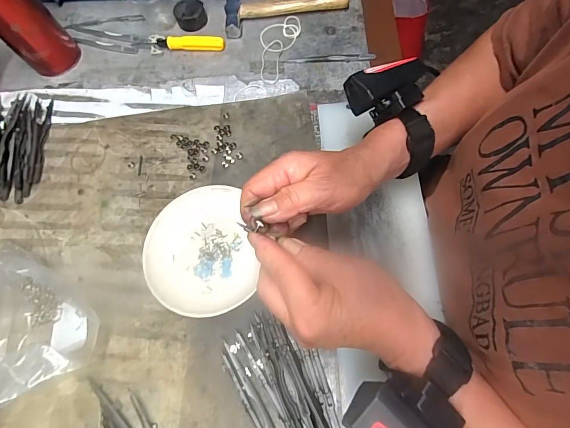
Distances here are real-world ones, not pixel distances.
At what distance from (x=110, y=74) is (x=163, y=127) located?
4.71 inches

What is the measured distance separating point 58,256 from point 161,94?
0.672ft

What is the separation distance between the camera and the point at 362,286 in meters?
0.238

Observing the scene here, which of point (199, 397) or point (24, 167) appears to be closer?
point (199, 397)

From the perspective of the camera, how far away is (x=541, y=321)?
0.663ft

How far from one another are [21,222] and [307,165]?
318mm

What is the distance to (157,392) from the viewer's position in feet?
1.107

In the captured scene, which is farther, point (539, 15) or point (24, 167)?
point (24, 167)

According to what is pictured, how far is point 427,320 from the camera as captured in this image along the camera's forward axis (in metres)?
0.240

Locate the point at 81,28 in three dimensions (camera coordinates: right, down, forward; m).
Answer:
(-0.269, -0.249, 0.507)

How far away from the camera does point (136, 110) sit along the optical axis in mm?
445

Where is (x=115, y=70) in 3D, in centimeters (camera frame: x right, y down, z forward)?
(-21.0, -18.1, 47.7)

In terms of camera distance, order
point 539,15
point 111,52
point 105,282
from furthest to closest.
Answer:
point 111,52 > point 105,282 > point 539,15

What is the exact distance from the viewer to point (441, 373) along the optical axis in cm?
22.9

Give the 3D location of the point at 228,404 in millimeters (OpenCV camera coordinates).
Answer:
(-45, 153, 327)

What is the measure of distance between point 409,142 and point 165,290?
0.248m

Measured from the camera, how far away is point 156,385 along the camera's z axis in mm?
339

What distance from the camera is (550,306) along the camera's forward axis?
0.651 feet

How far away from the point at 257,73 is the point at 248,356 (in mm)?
310

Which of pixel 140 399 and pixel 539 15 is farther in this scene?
pixel 140 399

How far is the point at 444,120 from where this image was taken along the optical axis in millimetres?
307

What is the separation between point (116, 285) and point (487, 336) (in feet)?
1.039

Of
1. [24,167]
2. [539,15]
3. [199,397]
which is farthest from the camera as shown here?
[24,167]
